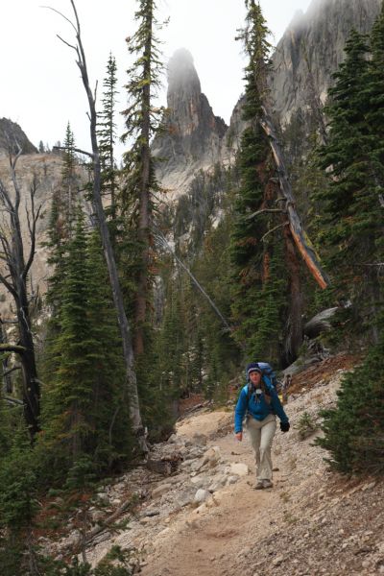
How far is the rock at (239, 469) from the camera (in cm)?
854.7
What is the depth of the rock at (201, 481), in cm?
907.8
